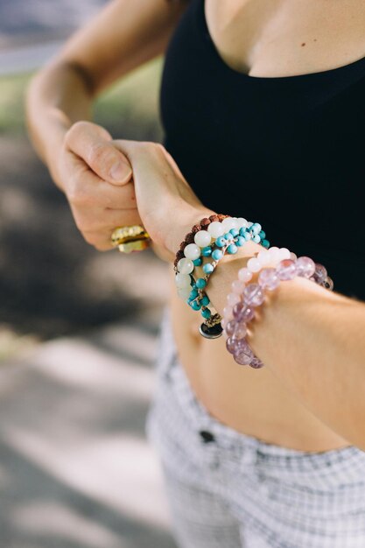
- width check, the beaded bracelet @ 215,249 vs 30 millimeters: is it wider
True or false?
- true
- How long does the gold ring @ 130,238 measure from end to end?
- 23 millimeters
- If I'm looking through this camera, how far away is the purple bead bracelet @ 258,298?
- 500 millimeters
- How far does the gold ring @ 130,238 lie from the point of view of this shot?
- 624 millimeters
